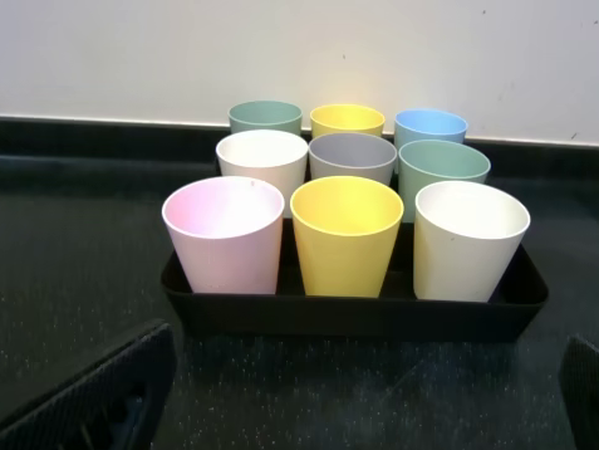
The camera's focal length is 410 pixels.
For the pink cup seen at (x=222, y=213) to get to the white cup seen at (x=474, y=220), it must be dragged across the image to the right.
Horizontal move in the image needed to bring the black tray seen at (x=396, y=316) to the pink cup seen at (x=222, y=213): left.
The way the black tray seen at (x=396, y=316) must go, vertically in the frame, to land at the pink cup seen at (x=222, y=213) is up.
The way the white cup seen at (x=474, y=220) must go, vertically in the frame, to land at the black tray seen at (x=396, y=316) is down.
